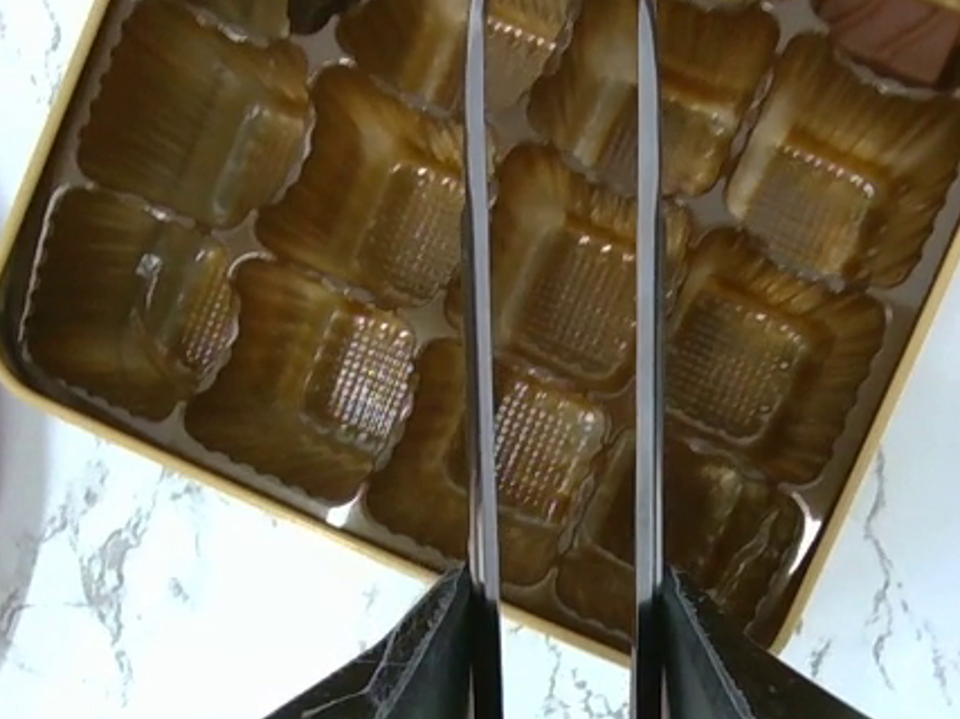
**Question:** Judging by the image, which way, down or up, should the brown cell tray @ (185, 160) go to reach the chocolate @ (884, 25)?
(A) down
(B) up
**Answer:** B

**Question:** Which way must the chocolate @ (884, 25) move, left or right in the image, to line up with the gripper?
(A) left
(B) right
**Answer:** A

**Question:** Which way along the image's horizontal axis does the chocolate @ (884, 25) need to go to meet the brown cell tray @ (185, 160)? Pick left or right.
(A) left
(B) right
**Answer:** A

